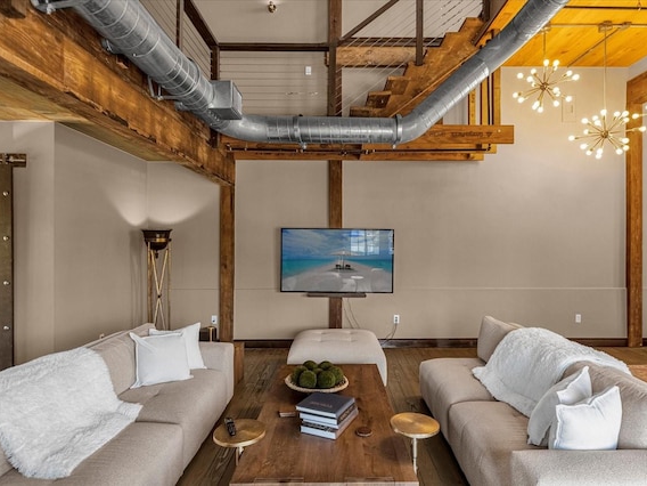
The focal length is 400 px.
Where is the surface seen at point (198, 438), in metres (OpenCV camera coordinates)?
(-0.82, 1.29, 2.69)

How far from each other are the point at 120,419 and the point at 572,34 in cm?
556

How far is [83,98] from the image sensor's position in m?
1.97

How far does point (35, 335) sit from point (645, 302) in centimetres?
702

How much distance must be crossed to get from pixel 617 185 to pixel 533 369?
13.8 feet

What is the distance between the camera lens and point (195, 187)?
558 cm

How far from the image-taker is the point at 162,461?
2121 millimetres

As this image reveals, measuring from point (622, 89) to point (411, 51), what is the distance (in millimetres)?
2969

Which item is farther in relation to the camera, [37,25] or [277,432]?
[277,432]

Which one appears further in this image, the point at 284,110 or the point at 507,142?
the point at 284,110

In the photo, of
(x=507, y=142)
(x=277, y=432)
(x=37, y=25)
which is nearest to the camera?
(x=37, y=25)

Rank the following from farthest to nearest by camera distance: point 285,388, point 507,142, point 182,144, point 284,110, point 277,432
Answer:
point 284,110 → point 507,142 → point 182,144 → point 285,388 → point 277,432

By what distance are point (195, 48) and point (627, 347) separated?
6907 millimetres

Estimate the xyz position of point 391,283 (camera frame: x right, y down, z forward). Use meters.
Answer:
(0.92, 0.54, 5.39)

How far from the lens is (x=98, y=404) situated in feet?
7.97

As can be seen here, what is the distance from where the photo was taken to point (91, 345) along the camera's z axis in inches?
112

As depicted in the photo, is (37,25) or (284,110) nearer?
(37,25)

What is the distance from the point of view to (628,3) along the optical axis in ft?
12.4

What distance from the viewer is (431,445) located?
112 inches

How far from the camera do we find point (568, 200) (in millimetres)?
5388

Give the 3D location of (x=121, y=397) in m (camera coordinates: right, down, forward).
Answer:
(-1.34, 1.03, 2.75)

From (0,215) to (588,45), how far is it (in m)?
6.33

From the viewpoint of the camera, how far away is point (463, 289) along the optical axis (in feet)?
17.9
